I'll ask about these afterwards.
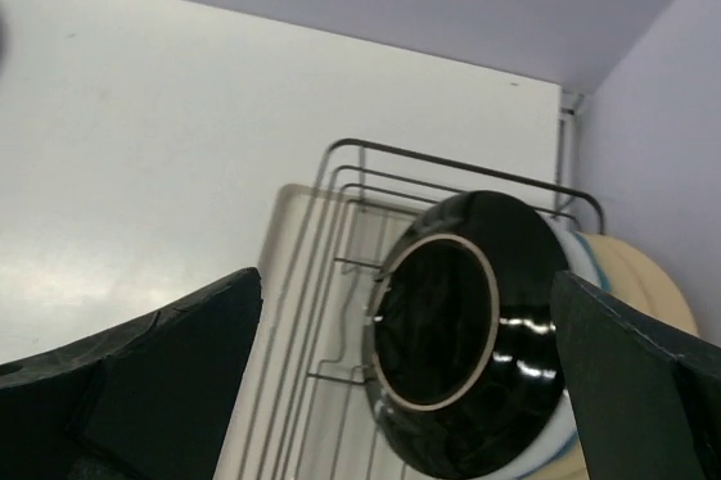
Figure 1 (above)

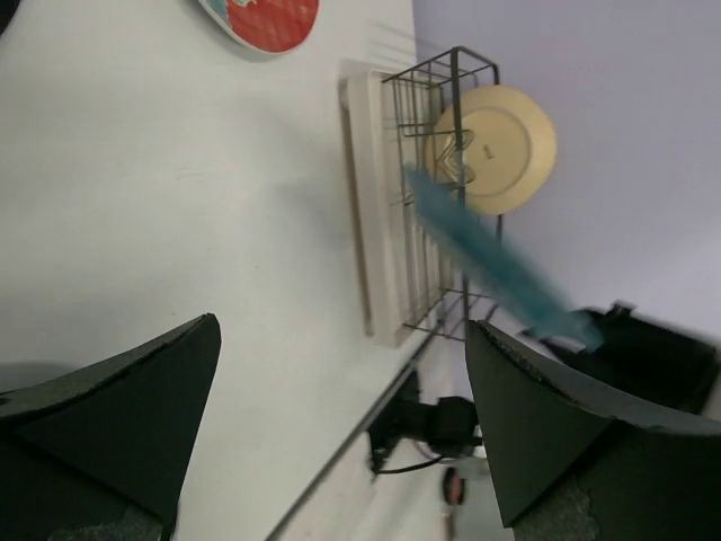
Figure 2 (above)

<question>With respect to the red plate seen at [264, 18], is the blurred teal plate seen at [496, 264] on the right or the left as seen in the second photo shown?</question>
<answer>right</answer>
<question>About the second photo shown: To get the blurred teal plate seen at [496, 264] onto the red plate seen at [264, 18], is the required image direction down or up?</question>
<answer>up</answer>
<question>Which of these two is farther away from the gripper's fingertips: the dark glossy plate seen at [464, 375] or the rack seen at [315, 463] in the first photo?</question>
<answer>rack</answer>
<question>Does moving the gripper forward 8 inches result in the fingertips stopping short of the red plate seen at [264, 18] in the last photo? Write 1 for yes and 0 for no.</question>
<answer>1</answer>
